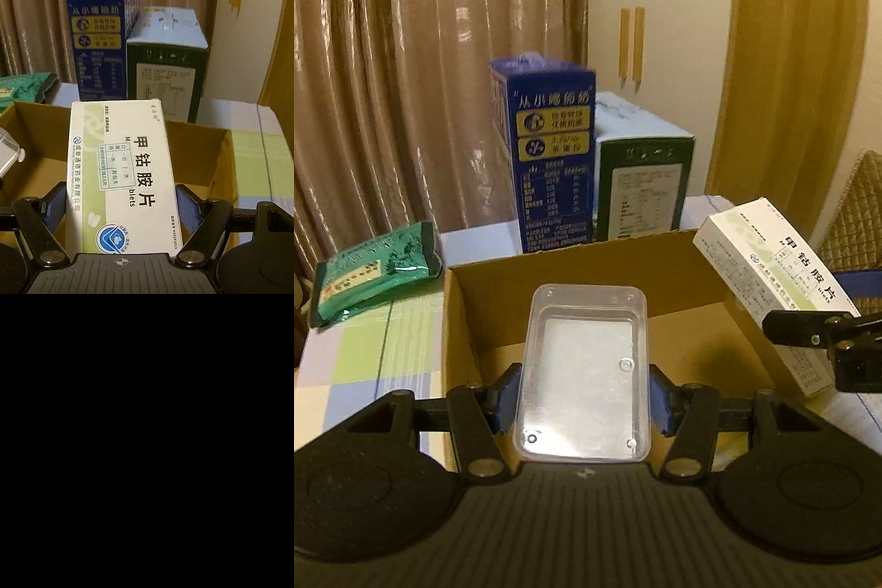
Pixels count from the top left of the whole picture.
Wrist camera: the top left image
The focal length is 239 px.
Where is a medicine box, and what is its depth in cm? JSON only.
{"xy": [122, 178], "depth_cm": 14.0}
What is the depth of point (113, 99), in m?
0.42
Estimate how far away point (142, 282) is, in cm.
4.7
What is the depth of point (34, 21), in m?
1.31
